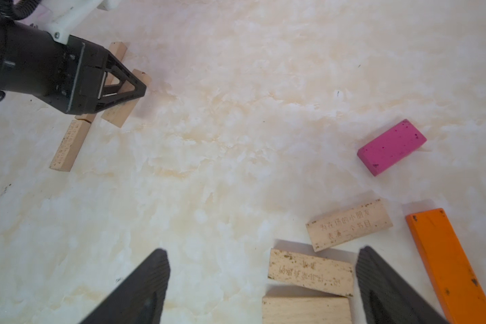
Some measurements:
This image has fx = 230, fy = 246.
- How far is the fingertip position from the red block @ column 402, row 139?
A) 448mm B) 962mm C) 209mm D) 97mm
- C
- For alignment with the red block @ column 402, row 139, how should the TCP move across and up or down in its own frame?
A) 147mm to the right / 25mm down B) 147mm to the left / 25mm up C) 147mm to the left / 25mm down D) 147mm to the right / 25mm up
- A
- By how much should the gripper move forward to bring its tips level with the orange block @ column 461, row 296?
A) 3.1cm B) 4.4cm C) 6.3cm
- B
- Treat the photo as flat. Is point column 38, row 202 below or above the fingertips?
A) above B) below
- A
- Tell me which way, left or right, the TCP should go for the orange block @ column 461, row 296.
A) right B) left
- A
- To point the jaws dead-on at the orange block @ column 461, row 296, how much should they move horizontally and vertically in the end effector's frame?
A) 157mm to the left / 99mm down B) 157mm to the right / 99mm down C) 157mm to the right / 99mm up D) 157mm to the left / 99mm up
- B
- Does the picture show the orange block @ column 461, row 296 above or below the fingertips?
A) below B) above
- A
